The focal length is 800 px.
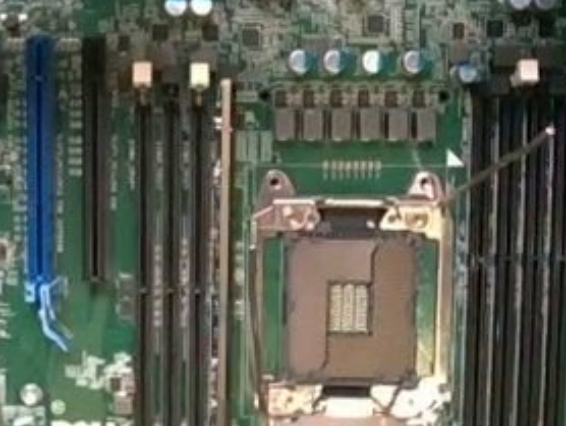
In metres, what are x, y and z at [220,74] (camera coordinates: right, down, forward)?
(-0.023, -0.051, 0.294)

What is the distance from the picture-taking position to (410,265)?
1.033ft

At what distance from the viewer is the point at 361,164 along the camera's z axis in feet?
1.015

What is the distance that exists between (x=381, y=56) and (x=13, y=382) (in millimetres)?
186

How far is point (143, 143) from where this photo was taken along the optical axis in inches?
11.59

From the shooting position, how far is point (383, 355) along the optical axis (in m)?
0.316

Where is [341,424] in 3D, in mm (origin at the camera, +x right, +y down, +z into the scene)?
(21, 79, 309)

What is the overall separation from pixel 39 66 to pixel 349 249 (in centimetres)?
13.4

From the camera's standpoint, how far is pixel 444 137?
1.025ft

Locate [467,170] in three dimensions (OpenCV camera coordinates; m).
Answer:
(0.068, -0.016, 0.315)

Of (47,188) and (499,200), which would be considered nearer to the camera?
(47,188)

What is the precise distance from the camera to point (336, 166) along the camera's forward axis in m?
0.308

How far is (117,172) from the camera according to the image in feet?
0.979

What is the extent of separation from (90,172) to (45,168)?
0.017 metres

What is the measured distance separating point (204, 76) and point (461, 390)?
15.5cm

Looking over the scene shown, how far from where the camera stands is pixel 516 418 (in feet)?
1.068

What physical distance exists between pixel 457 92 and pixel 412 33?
1.09 inches

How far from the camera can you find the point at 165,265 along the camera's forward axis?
30.1 centimetres

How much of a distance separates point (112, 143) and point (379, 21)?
0.359ft

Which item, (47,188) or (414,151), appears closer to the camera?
(47,188)

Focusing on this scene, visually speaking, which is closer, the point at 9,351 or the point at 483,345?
the point at 9,351
